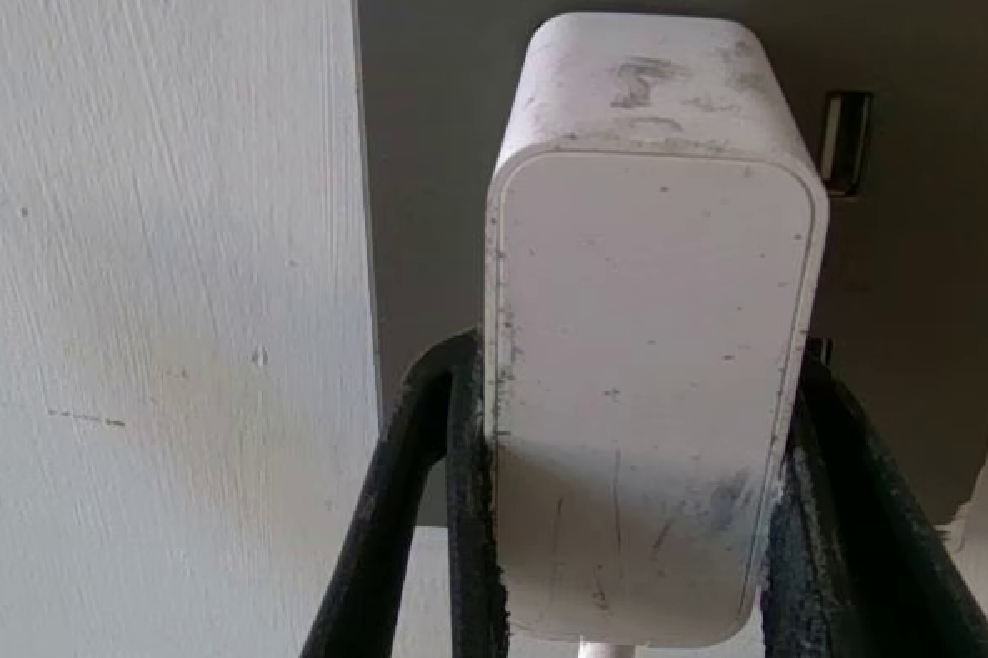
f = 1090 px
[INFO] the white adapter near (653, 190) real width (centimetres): 3.1
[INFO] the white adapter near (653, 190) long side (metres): 0.073
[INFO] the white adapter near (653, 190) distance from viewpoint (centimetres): 9.8
